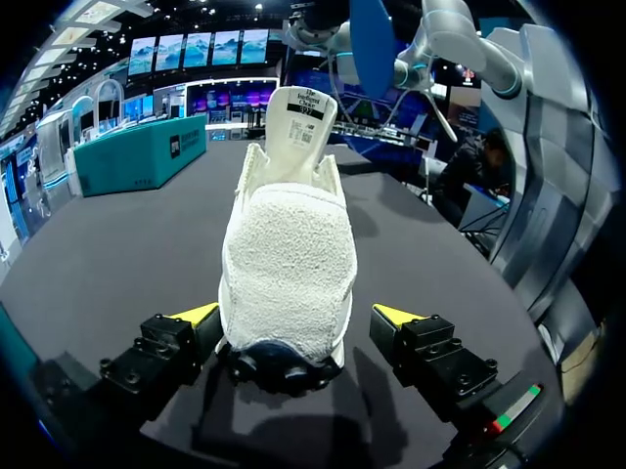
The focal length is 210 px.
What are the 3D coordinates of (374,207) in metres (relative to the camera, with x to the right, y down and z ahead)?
(0.125, -0.049, 0.367)

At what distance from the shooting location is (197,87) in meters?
4.054

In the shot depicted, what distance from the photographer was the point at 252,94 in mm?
4631

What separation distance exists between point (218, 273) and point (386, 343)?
170 millimetres

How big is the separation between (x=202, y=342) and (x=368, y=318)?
0.460ft

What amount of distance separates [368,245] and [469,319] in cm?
16.2

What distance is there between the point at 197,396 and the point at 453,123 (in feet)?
16.876

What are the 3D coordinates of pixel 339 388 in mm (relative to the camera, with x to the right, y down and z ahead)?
(23, 107, 113)

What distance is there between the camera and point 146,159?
0.312 meters

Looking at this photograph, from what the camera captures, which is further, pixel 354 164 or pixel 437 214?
pixel 354 164

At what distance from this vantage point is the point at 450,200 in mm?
1224

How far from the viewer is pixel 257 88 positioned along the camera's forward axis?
14.958ft

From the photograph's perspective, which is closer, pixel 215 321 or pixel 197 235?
pixel 215 321

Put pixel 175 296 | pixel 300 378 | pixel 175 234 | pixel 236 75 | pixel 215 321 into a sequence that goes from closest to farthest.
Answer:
pixel 300 378 < pixel 215 321 < pixel 175 296 < pixel 175 234 < pixel 236 75

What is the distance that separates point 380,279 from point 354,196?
22.6 centimetres

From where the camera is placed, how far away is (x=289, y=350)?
0.071m

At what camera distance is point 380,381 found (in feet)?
0.383

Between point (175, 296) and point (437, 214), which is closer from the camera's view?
point (175, 296)

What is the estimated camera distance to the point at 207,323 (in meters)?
0.082

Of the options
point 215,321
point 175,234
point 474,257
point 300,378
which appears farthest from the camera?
point 474,257

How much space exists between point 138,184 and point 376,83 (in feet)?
1.584

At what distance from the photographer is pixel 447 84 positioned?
288.4 centimetres

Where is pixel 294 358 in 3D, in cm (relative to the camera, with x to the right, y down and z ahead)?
(-0.5, 4.9, 7.2)
